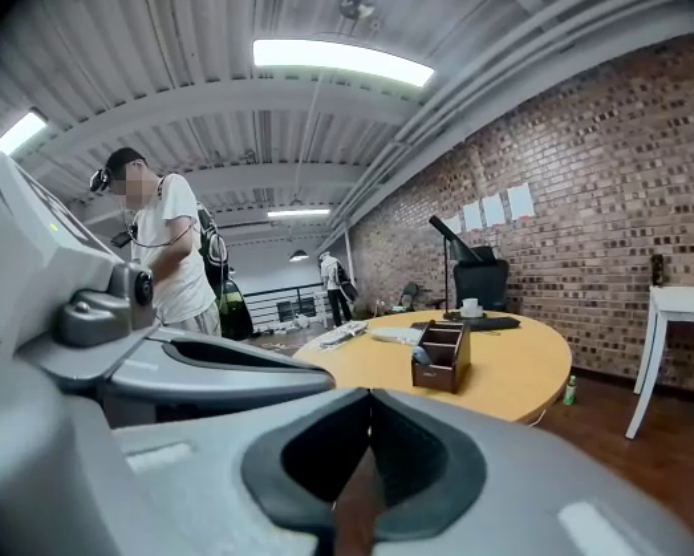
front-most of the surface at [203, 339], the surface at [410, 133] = The surface at [203, 339]
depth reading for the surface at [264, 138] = 2.4 meters
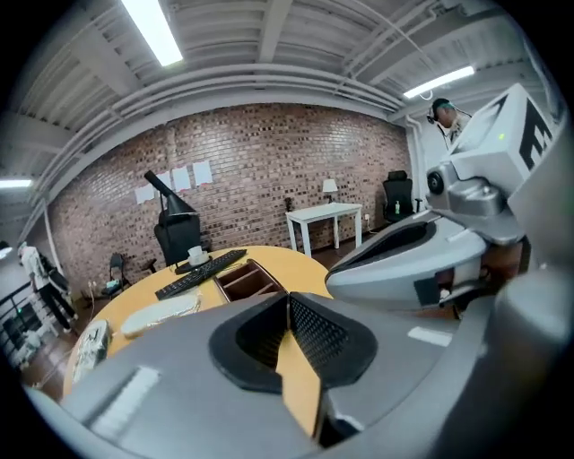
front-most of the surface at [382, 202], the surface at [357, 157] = The surface at [357, 157]
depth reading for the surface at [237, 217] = 1.8 meters
